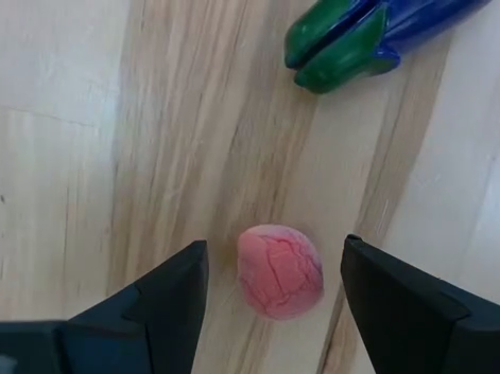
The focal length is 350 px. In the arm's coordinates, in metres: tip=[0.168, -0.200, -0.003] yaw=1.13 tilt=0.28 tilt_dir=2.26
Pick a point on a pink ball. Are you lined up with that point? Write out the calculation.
Pink ball: at (278, 260)
Spot straight below the gripper: (273, 254)
Gap right in the image ≈ 0.002 m
Gap up in the image ≈ -0.001 m
Image right, in the arm's axes = (cos(yaw), sin(yaw)) = (cos(1.13), sin(1.13)) = (0.427, 0.904)
Image up, in the arm's axes = (-sin(yaw), cos(yaw)) = (-0.904, 0.427)
Move = gap right · image right + gap up · image up = 0.002 · (0.427, 0.904) + (-0.001) · (-0.904, 0.427) = (0.002, 0.001) m
Target = tip + move = (0.168, -0.200) + (0.002, 0.001) = (0.170, -0.199) m
Distance to move = √(0.002² + 0.001²) = 0.002 m
Lined up (within 0.02 m)? 0.002 < 0.02, so yes
